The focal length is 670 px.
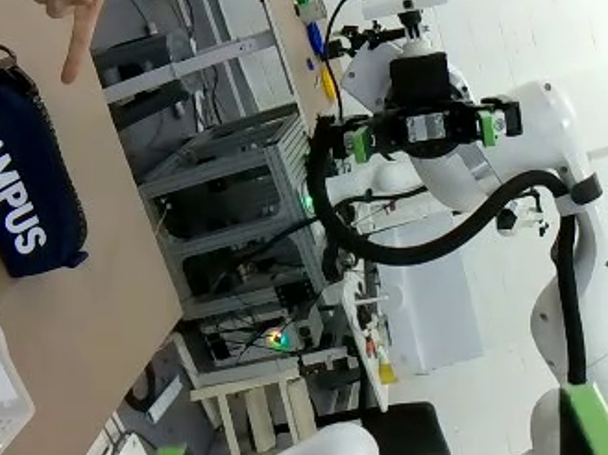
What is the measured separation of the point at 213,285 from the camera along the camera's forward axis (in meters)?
2.748

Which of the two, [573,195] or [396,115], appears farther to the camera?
[573,195]

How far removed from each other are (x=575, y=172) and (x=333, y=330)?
84.60 inches

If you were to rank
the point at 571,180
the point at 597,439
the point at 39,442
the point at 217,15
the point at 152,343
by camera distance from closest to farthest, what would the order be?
the point at 597,439 < the point at 571,180 < the point at 39,442 < the point at 152,343 < the point at 217,15

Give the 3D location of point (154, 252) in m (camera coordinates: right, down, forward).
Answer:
(-0.228, 0.037, 1.003)

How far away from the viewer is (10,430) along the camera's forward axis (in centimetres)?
51.4

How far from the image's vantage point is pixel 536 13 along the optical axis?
385.7cm

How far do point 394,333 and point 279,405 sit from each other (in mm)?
804

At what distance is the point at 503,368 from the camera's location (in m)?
4.083

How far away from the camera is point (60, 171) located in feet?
2.119

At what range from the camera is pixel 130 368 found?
0.858 m

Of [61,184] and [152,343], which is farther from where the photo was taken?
[152,343]

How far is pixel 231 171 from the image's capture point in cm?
234.2

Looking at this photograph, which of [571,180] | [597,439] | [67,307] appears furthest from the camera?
[67,307]

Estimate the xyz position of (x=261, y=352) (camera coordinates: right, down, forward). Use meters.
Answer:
(-0.186, 0.532, 2.843)

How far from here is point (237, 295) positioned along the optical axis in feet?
8.799

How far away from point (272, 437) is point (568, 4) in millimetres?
3055

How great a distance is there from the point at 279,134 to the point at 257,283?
62.7 cm

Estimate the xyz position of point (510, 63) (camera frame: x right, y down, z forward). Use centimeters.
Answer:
(129.3, -103.9, 401.6)

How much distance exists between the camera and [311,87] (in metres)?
2.383

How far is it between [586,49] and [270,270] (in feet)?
8.483

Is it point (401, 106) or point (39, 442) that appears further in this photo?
point (39, 442)

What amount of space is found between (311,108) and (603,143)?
2582 millimetres
